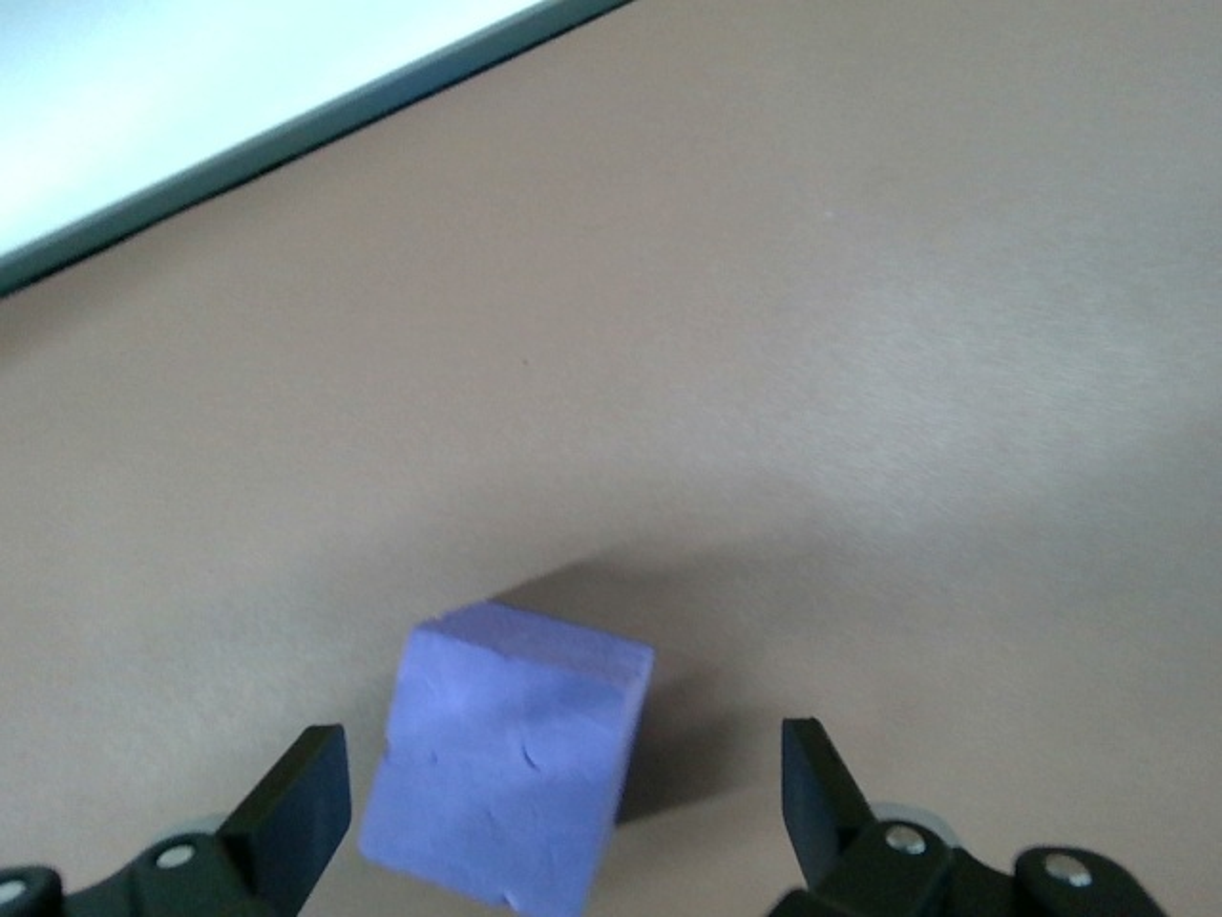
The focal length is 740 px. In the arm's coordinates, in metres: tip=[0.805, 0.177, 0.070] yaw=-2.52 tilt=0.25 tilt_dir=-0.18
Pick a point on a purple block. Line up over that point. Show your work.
Purple block: pixel (516, 707)
Going straight down, the gripper lands at: (584, 708)
Gap right in the picture ≈ -0.017 m
Gap up in the picture ≈ 0.000 m
Picture right, in the arm's axes = (cos(yaw), sin(yaw)) = (cos(-2.52), sin(-2.52)) = (-0.813, -0.582)
Picture up, in the arm's axes = (-sin(yaw), cos(yaw)) = (0.582, -0.813)
Move = gap right · picture right + gap up · picture up = -0.017 · (-0.813, -0.582) + 0.000 · (0.582, -0.813) = (0.014, 0.010) m
Goal = tip + move = (0.805, 0.177) + (0.014, 0.010) = (0.819, 0.187) m
Length of the move = √(0.014² + 0.010²) = 0.017 m
Lined up before moving (within 0.02 m)? 0.017 < 0.02, so yes
